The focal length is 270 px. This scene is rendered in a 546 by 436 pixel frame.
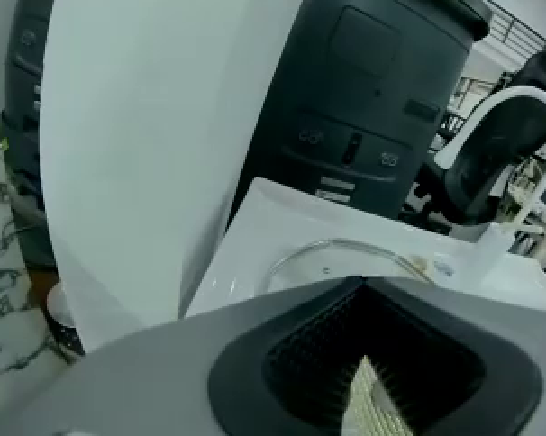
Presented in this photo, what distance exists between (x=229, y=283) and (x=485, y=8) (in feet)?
2.494

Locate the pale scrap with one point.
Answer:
[379, 420]

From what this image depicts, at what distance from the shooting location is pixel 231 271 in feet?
1.088

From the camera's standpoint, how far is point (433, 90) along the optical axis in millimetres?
557

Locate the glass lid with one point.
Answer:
(336, 258)

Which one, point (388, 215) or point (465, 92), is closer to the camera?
point (388, 215)

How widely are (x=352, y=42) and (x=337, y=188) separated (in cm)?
37.7

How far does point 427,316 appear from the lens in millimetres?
75

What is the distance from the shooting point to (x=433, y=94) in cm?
56.3

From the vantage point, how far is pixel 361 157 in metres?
0.664

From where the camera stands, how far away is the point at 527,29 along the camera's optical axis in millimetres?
3047

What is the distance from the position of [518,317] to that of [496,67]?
6634 millimetres

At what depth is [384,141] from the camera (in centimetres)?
63.9

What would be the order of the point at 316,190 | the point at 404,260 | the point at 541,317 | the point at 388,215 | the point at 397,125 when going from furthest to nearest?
the point at 388,215 → the point at 316,190 → the point at 397,125 → the point at 404,260 → the point at 541,317

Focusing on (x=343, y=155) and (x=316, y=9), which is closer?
(x=316, y=9)

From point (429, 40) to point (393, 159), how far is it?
33.4 cm

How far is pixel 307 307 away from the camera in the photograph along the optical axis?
0.091m

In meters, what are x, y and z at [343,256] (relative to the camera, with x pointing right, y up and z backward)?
(0.105, -0.062, -0.419)

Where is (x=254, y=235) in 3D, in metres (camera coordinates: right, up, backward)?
(-0.025, -0.023, -0.391)
